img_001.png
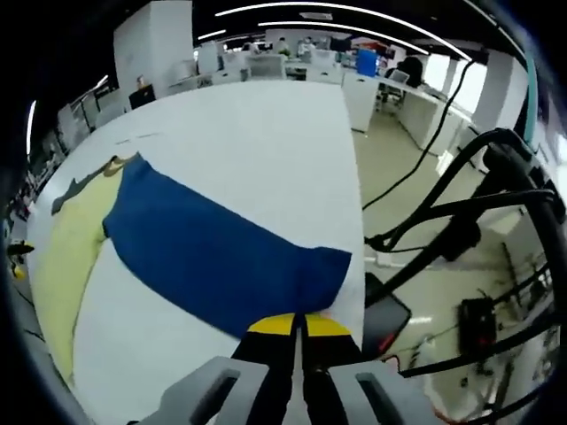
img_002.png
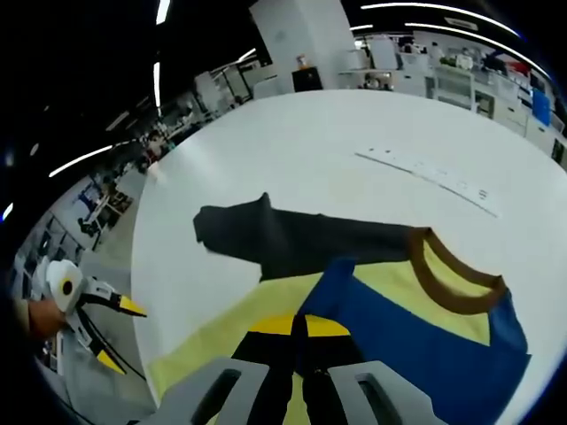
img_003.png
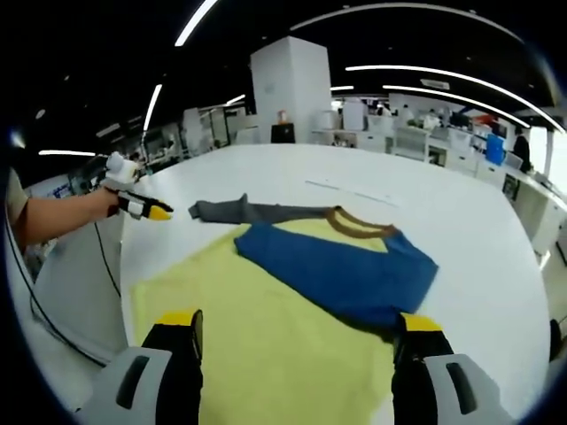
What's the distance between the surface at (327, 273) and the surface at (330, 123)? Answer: ~8.7 ft
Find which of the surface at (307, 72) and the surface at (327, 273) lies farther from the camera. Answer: the surface at (307, 72)
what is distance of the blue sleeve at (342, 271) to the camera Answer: ~0.8 ft
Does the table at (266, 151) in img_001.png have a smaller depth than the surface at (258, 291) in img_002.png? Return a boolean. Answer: false
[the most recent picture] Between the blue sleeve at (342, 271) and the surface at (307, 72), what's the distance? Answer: ~11.0 ft
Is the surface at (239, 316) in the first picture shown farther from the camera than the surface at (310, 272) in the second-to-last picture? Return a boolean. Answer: false
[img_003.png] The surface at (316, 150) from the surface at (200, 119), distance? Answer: ~18.1 ft
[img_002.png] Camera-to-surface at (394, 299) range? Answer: ~0.5 ft
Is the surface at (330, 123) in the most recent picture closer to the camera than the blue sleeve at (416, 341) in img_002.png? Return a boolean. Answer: false
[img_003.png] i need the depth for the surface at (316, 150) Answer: ~3.3 ft
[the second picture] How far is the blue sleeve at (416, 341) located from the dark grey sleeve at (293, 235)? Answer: ~0.6 ft
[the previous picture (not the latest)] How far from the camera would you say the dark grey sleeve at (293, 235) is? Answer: ~0.8 ft
